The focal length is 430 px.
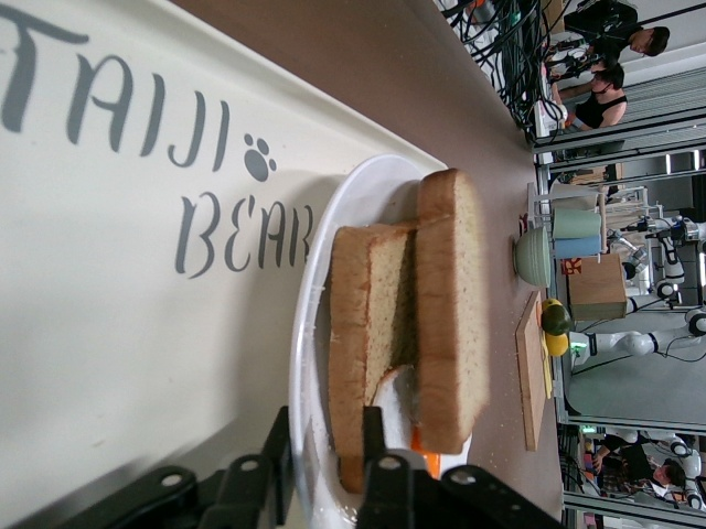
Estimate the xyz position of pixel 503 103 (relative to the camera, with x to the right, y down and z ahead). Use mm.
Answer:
(301, -341, 871)

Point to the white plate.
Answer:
[311,365]

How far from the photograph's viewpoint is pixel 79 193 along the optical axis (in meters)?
0.116

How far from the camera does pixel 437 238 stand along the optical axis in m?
0.211

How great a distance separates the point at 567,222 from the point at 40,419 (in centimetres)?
115.4

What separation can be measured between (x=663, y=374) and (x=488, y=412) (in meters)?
2.348

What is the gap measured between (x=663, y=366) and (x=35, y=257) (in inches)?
114.21

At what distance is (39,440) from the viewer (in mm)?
103

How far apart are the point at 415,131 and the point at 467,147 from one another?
19.6 centimetres

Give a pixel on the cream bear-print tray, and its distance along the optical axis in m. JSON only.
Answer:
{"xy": [111, 332], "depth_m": 0.121}

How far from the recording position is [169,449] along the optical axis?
133 millimetres

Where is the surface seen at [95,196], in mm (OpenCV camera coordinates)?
(-74, -21, 120)

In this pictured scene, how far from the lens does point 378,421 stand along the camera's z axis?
0.481 ft

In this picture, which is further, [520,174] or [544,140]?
[544,140]

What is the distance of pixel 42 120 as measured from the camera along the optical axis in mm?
109

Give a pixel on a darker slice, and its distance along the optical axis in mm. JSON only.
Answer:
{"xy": [364, 332], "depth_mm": 182}

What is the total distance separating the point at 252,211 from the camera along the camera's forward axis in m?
0.177

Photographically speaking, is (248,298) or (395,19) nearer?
(248,298)

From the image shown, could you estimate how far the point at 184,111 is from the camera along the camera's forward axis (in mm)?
150

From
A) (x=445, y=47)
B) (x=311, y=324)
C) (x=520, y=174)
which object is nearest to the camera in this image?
(x=311, y=324)
